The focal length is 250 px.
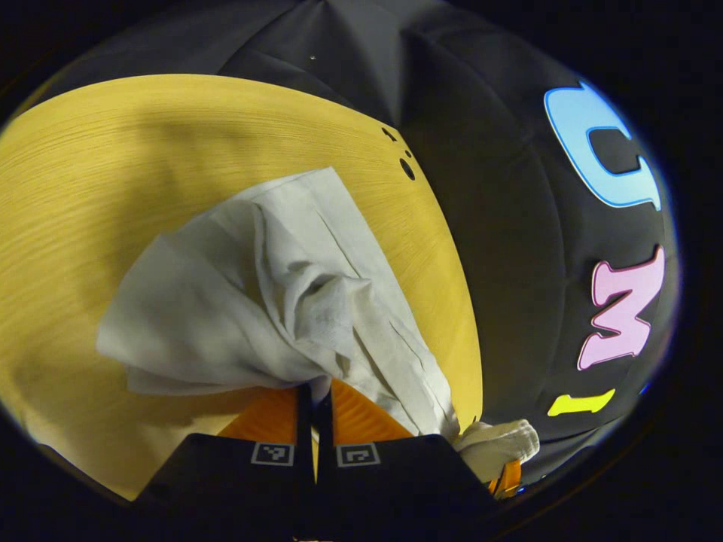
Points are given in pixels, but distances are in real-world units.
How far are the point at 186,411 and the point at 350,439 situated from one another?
0.081 metres

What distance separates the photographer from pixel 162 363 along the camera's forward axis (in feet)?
0.236

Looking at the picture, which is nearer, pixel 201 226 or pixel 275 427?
pixel 275 427

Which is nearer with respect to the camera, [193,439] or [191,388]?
[193,439]

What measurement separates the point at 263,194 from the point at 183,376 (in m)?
0.132

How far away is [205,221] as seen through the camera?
0.342ft

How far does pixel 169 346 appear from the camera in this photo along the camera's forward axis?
3.00 inches

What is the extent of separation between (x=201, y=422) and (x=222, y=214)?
12.9 centimetres

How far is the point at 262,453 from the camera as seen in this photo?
1.90 inches

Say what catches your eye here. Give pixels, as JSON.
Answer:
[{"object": "yellow wooden table", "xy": [62, 226]}, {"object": "pale trousers", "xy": [257, 301]}]

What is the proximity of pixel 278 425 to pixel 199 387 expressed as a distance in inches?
1.82

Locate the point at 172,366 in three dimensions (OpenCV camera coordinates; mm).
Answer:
(-83, 50, 76)

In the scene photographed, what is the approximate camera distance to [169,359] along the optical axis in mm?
75

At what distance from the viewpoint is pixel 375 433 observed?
76 millimetres

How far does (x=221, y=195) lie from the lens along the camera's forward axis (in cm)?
11.9

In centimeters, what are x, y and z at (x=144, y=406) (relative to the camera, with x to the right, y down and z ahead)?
(-9.5, 7.3, 5.9)

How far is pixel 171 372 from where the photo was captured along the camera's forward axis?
0.245 ft

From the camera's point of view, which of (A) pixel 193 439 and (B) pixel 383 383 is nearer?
(A) pixel 193 439
